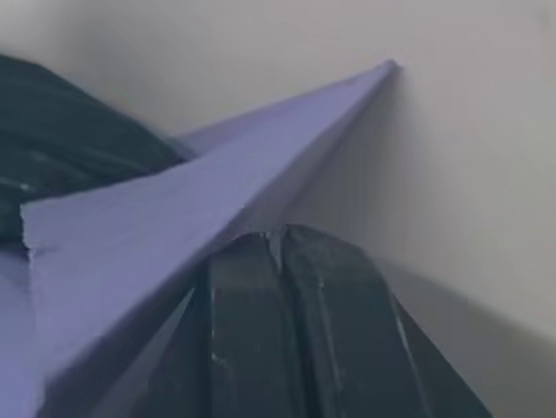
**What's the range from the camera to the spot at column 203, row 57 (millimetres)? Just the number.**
144

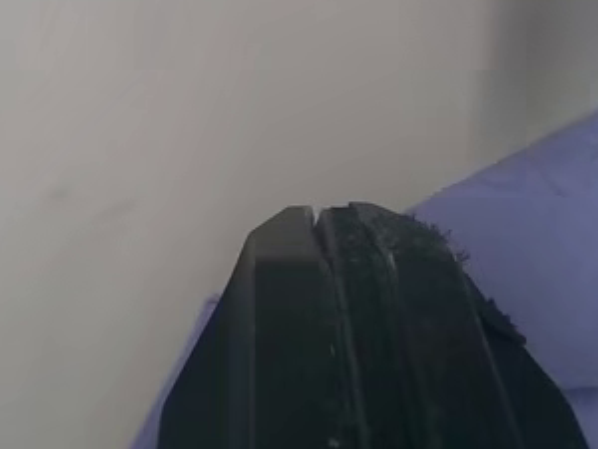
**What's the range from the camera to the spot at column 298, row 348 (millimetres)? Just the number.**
64

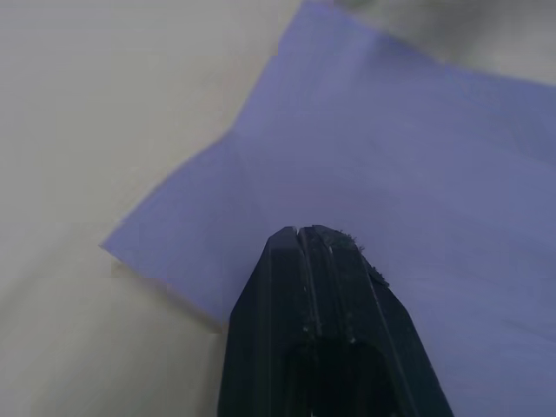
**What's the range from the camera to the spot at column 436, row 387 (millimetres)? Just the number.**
54

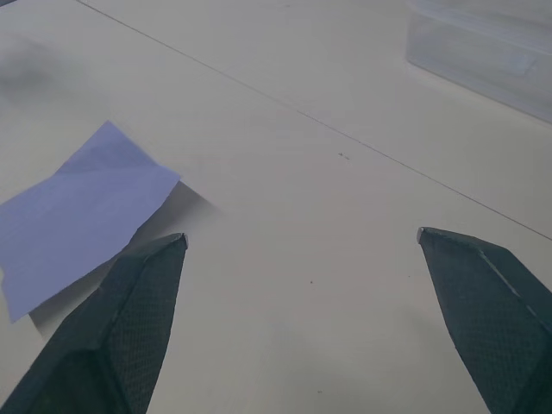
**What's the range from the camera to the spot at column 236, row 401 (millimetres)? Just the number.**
146

